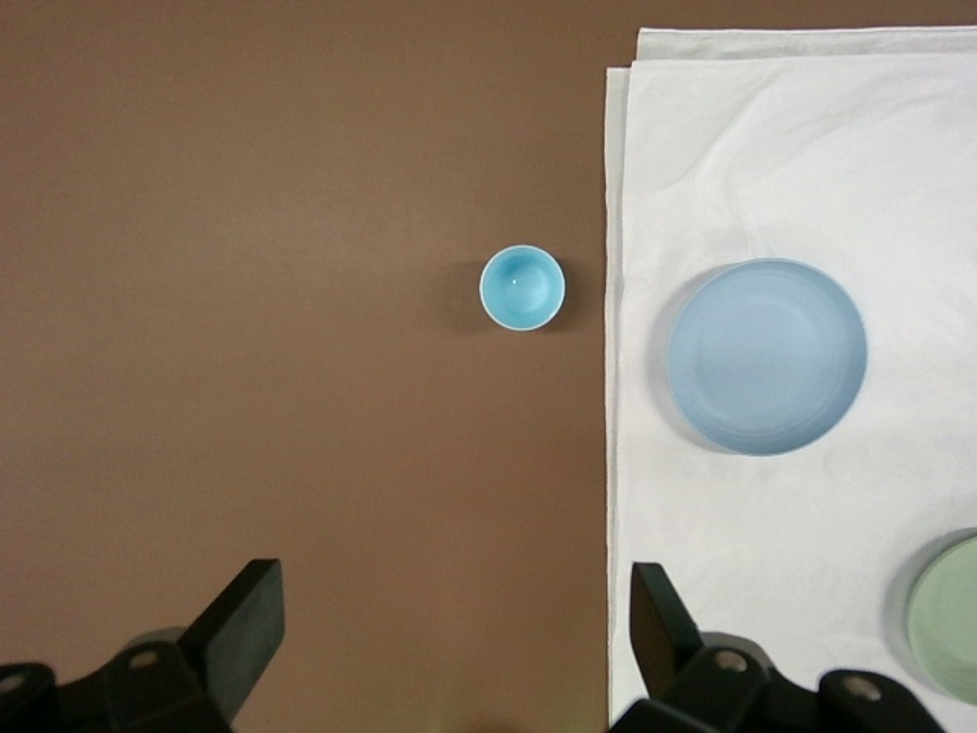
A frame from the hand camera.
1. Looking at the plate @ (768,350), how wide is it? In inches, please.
That'd be about 7.7 in.
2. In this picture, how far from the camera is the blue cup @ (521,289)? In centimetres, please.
It's 60.3 cm away.
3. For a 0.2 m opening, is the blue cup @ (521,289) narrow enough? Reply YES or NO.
YES
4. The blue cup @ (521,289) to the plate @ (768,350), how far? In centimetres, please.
It comes to 26.0 cm.
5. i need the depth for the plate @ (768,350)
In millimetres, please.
Roughly 600 mm from the viewpoint.
